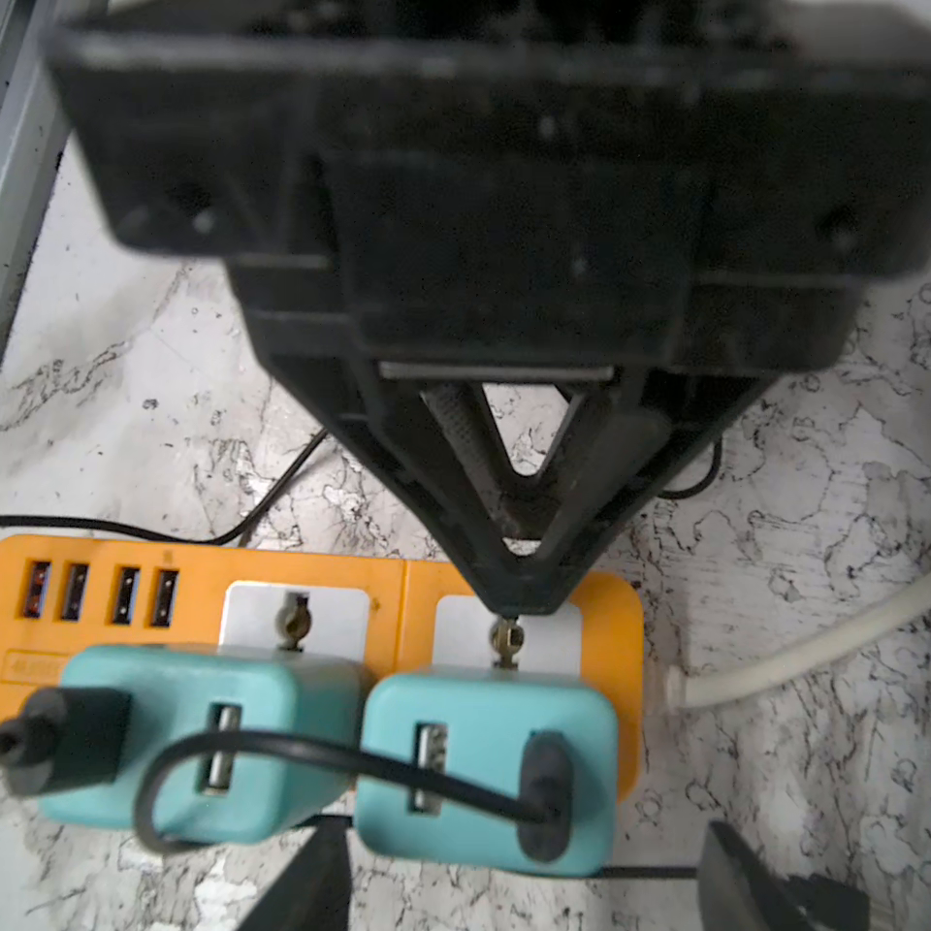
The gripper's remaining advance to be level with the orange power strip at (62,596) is 6.3 cm.
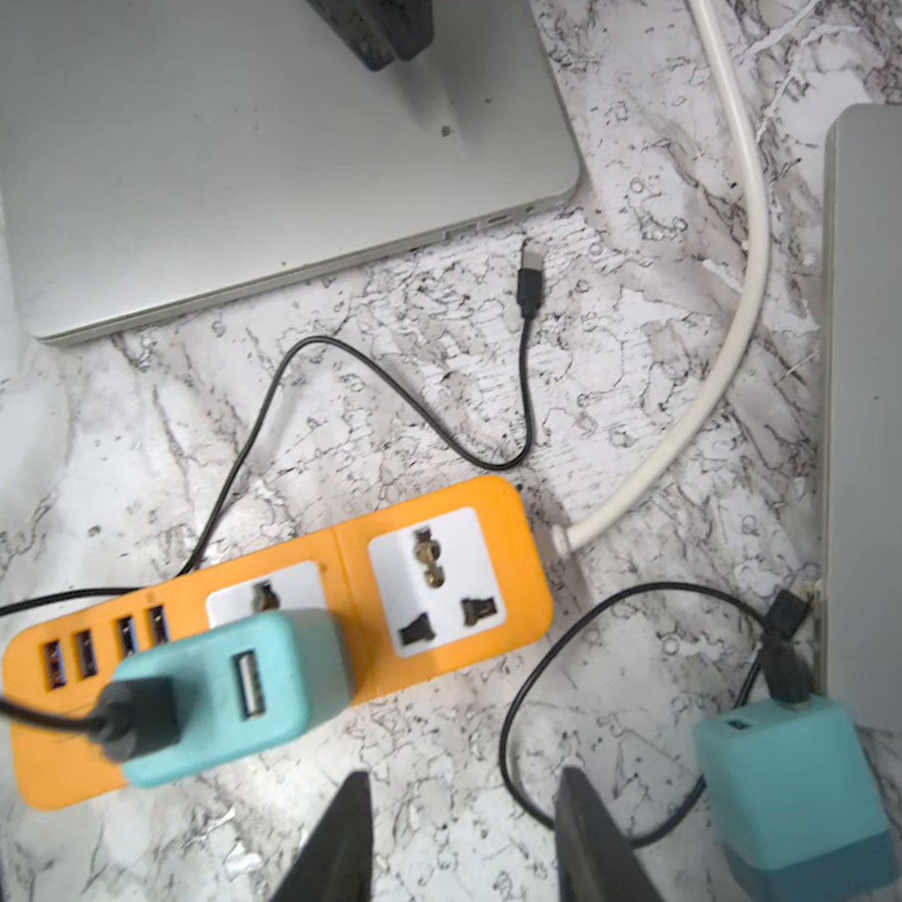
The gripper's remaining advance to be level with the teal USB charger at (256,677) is 2.7 cm.
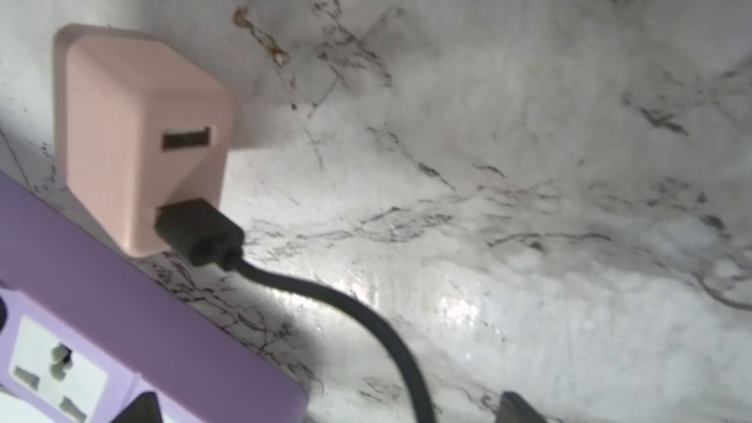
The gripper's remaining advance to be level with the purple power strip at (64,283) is 4.4 cm.
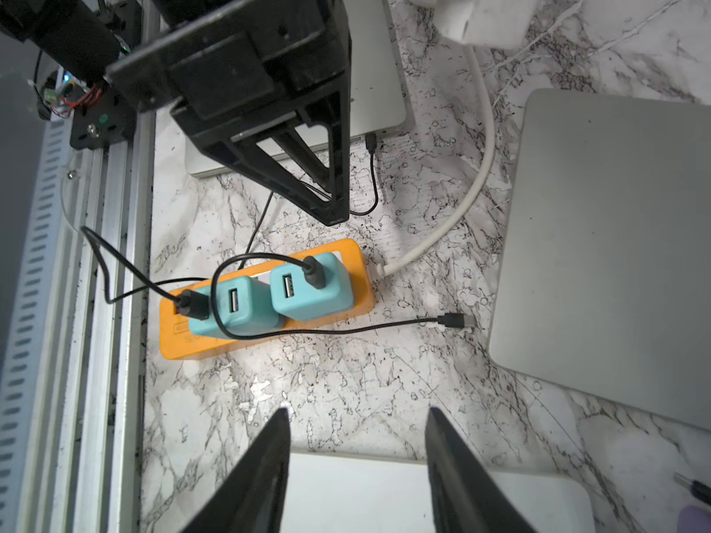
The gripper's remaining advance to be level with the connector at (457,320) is 11.2 cm.
